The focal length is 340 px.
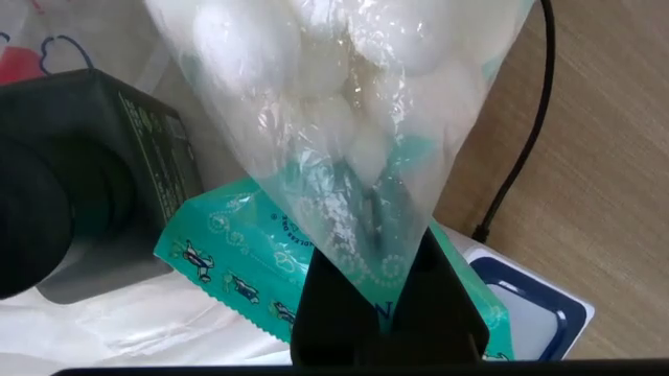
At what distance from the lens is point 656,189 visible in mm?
317

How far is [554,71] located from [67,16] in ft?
1.095

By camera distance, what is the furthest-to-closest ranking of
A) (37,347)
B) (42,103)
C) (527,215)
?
1. (527,215)
2. (37,347)
3. (42,103)

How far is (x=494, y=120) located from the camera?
269 mm

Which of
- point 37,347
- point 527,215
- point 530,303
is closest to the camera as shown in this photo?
point 37,347

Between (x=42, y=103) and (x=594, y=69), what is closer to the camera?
(x=42, y=103)

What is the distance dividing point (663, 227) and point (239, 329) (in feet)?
1.296

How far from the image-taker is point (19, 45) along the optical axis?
16.8cm

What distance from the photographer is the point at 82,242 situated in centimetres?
7.5

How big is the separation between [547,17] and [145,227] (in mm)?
320

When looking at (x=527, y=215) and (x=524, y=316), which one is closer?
(x=524, y=316)

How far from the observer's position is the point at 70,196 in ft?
0.225

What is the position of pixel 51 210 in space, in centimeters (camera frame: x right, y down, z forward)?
(-5.6, 0.5, 6.7)

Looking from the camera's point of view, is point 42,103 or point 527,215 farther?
point 527,215

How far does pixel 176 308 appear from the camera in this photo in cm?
16.0

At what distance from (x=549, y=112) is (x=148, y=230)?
30.5cm

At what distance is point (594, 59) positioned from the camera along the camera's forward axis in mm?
287

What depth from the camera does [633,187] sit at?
0.309m

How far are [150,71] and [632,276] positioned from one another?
16.83 inches

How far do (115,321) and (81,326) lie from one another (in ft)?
0.051

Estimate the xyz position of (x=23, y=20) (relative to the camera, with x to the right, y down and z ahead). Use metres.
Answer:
(-0.152, -0.082, 0.167)

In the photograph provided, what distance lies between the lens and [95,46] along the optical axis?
171 mm

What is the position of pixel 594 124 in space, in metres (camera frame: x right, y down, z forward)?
(0.226, -0.054, 0.292)
